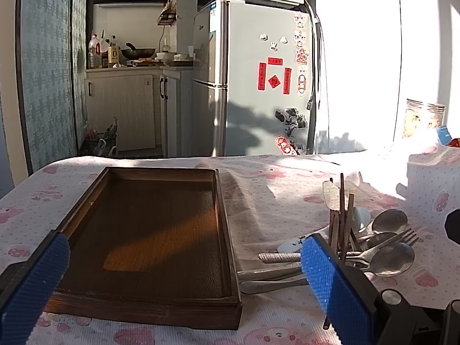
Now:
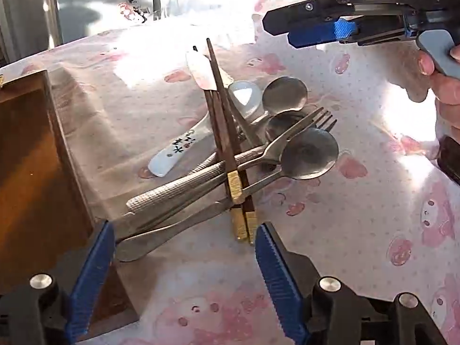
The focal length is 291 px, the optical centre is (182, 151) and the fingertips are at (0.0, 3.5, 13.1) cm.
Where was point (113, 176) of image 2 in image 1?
[250, 249]
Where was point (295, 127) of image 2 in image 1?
[388, 241]
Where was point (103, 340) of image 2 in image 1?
[206, 333]
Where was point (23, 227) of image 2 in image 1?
[178, 256]
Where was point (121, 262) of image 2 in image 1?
[242, 292]
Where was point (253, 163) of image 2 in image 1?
[349, 260]
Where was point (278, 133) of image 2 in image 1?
[375, 245]
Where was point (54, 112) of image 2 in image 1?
[221, 198]
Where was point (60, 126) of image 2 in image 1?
[224, 208]
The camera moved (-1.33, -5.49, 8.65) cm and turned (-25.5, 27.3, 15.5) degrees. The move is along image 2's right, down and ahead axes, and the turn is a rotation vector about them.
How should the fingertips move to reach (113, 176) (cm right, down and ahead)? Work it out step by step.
In image 1: (250, 249)
Lens distortion: too large to triangulate
Depth by eye ≈ 21.5 cm
Right of the camera = (x - centre x) · depth / focal length = (113 - 182) · 21.5 / 291 = -5.1 cm
Down from the camera = (y - centre y) · depth / focal length = (176 - 151) · 21.5 / 291 = 1.8 cm
Offset = (right, down, depth) - fingertips = (-5.1, 1.8, 21.5) - (0.0, 3.5, 13.1) = (-5.1, -1.7, 8.4) cm
If I closed now, would that point be between the fingertips? no
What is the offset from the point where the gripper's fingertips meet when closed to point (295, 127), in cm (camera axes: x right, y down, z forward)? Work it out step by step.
In image 1: (388, 241)
Lens distortion: too large to triangulate
Depth by eye ≈ 22.7 cm
Right of the camera ≈ 9.4 cm
Down from the camera ≈ -2.0 cm
Offset = (right, down, depth) - fingertips = (9.4, -2.0, 22.7) - (0.0, 3.5, 13.1) = (9.4, -5.5, 9.6) cm
If I closed now, would that point be between the fingertips? no
